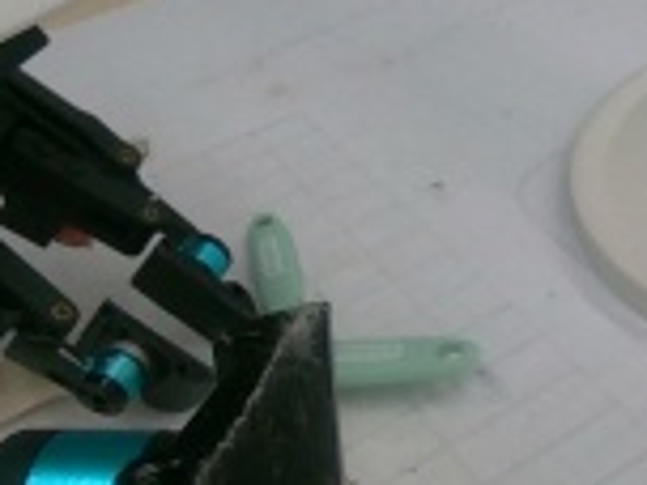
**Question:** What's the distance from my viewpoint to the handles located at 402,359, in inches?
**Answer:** 10.7 in

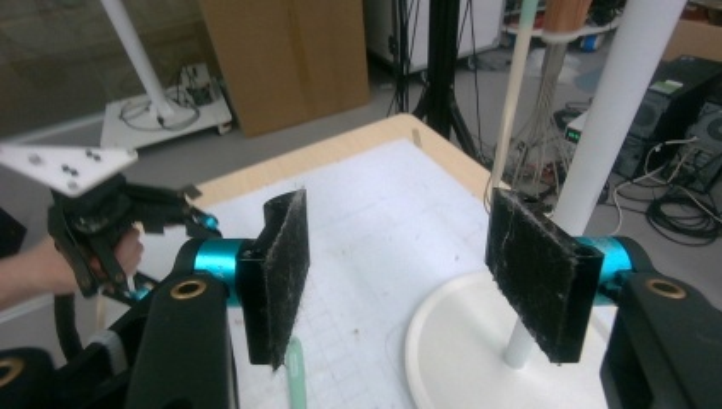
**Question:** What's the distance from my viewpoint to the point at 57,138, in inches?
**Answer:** 84.8 in

